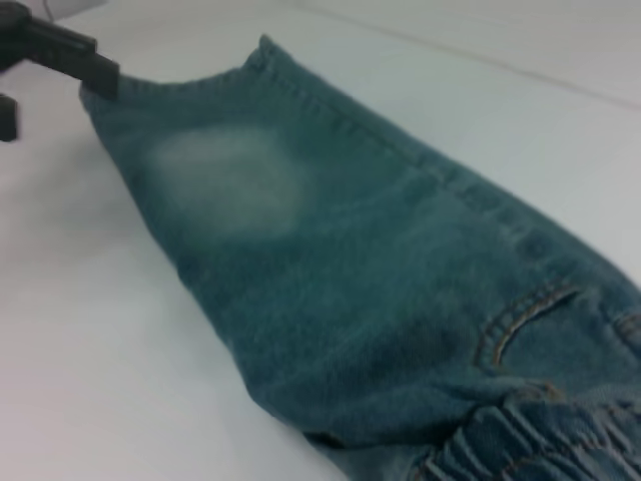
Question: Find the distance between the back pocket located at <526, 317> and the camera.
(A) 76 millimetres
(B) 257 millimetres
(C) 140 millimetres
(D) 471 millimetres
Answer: B

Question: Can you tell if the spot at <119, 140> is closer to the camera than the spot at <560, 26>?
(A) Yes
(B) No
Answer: A

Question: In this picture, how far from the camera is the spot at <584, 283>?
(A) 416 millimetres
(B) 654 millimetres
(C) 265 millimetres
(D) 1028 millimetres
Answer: C

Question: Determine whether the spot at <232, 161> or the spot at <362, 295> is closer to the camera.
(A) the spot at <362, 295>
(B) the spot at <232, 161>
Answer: A

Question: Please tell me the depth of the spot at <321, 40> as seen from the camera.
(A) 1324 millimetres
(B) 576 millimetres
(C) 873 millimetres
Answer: B

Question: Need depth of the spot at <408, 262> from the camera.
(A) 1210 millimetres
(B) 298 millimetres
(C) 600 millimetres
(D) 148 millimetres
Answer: B

